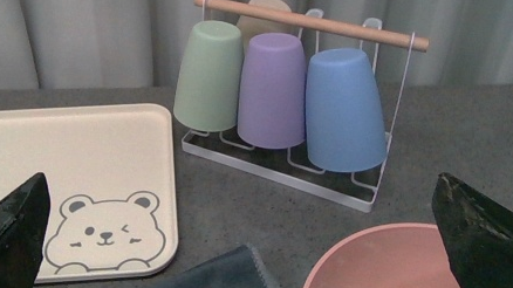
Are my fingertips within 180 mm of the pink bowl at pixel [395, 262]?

no

